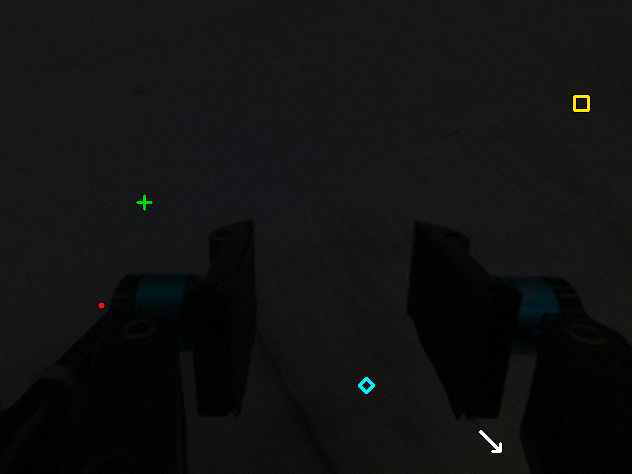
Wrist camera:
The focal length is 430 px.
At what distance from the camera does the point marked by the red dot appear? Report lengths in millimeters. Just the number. 130
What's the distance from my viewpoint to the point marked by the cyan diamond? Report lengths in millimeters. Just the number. 133
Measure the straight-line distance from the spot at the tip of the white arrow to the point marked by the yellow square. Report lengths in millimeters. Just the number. 195
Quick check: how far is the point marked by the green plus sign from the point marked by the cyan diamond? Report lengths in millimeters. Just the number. 99
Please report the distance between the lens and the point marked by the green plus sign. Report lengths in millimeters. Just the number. 153
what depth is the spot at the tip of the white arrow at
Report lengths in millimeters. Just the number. 131
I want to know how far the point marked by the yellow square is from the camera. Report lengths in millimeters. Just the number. 239
